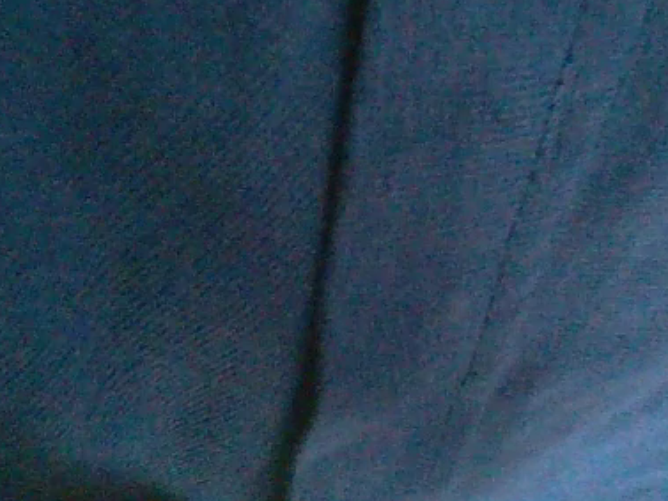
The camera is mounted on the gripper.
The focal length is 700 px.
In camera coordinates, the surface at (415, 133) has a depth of 0.069 metres.
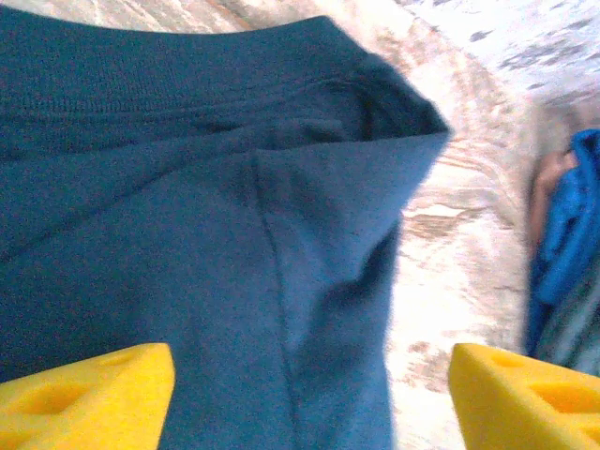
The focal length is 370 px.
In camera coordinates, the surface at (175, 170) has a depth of 0.110 metres.
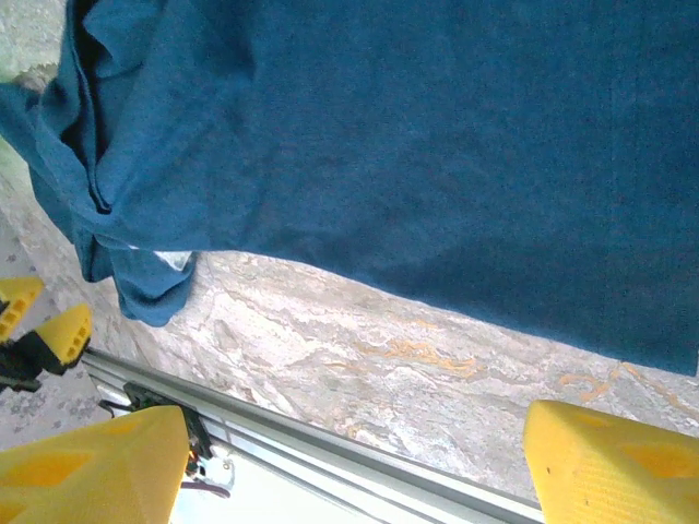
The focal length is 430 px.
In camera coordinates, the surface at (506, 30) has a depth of 0.131 metres.
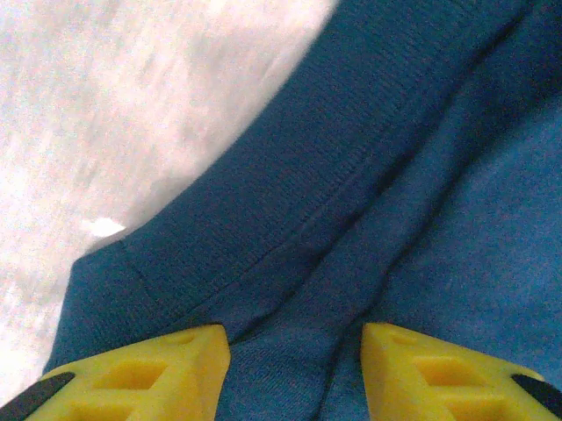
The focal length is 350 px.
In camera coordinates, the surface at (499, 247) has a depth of 0.075 metres.
